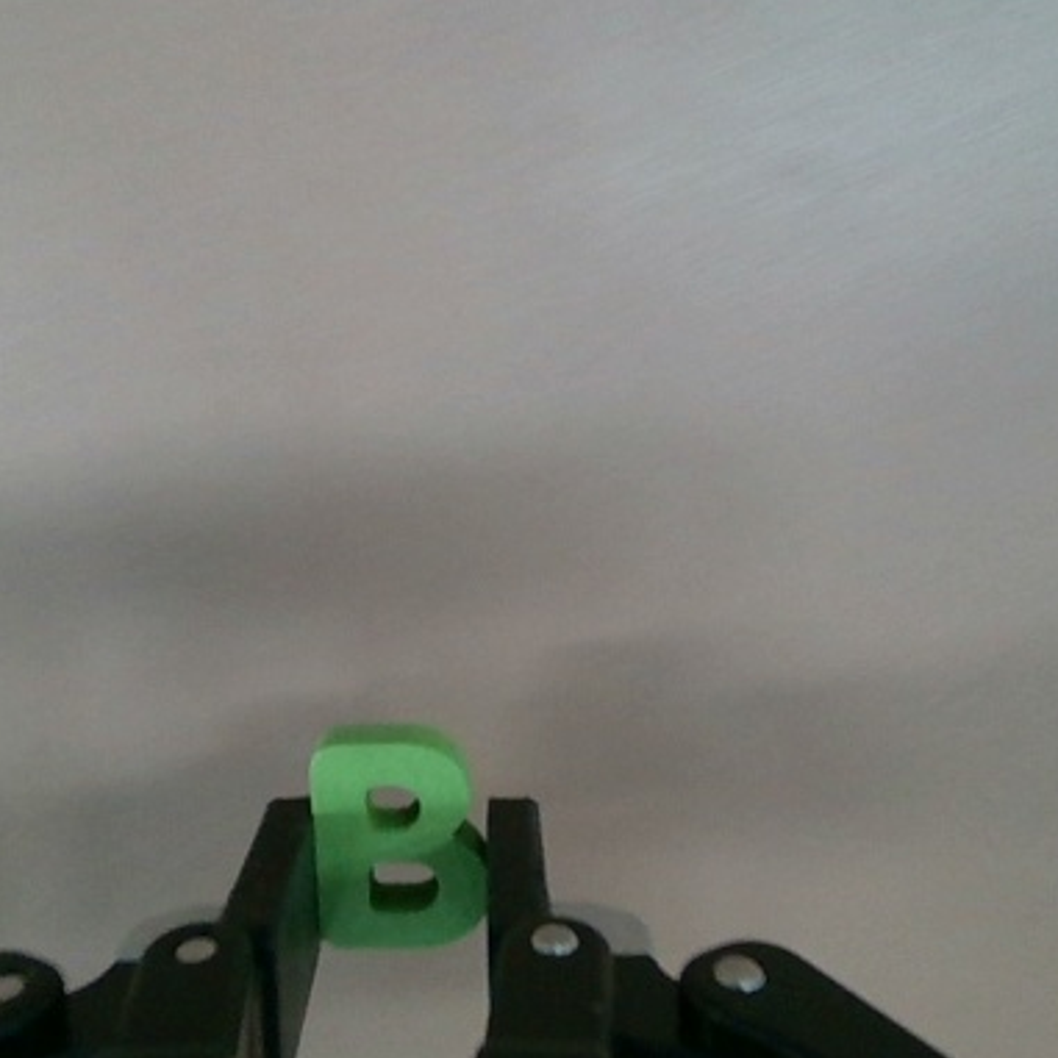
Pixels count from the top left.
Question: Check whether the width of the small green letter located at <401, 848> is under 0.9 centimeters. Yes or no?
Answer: No.

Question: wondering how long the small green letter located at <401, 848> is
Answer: Around 3.0 centimeters, longest side.

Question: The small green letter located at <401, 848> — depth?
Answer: Maybe 15.0 centimeters.

